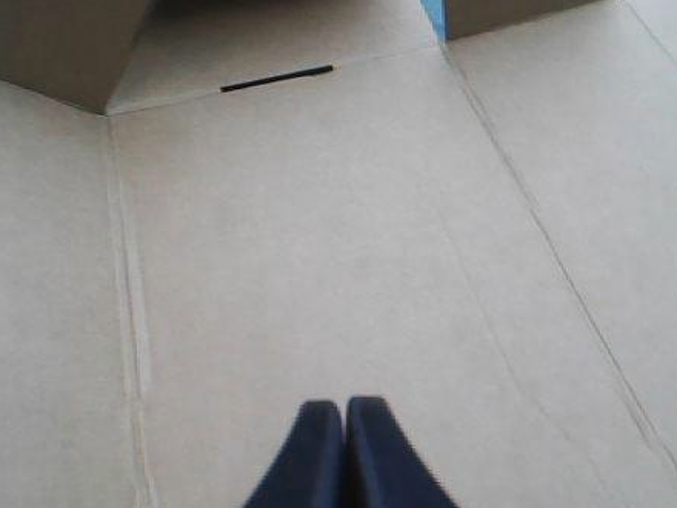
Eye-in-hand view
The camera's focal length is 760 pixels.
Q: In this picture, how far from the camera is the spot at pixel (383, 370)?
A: 29.6 cm
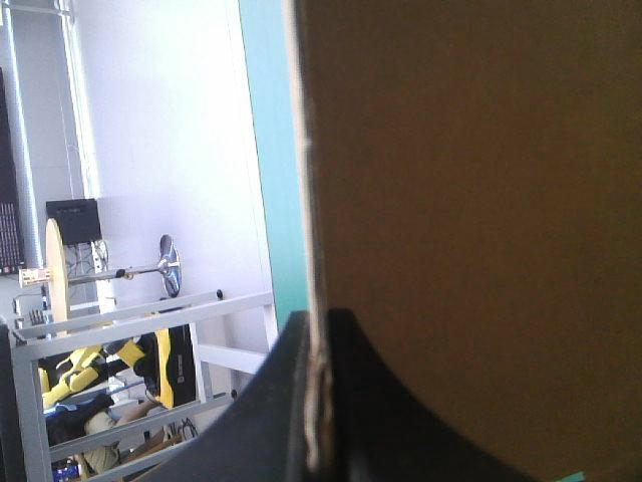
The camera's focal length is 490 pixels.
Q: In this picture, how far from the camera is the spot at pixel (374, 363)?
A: 9.0 cm
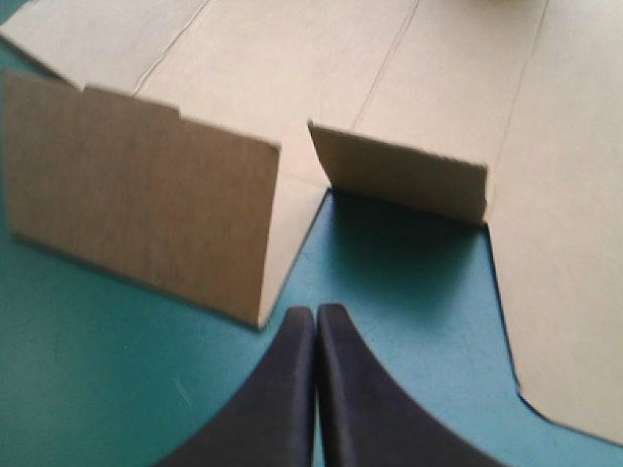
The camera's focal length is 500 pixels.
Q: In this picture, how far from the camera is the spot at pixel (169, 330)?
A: 26.5 cm
